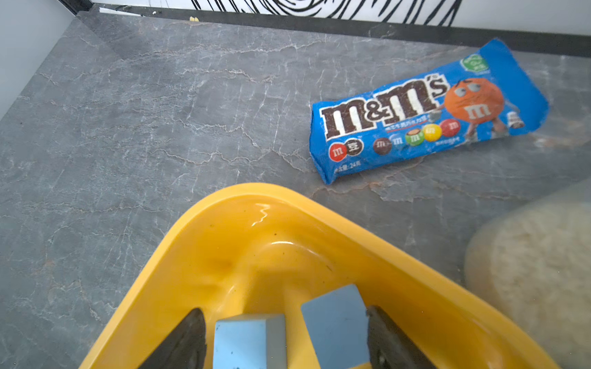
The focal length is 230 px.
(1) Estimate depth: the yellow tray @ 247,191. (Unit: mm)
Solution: Approximately 105 millimeters.
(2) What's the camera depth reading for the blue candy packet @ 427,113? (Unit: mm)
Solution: Approximately 152 millimeters.
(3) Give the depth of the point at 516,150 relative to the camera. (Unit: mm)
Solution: Approximately 145 millimeters.
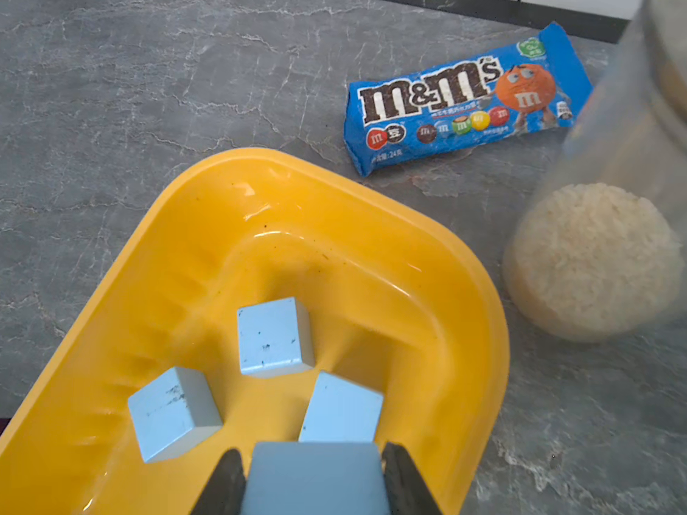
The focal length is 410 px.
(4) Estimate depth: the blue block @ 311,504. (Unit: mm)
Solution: Approximately 84 millimeters.
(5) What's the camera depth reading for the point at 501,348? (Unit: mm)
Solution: Approximately 146 millimeters.
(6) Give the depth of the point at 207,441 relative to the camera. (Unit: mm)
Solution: Approximately 212 millimeters.
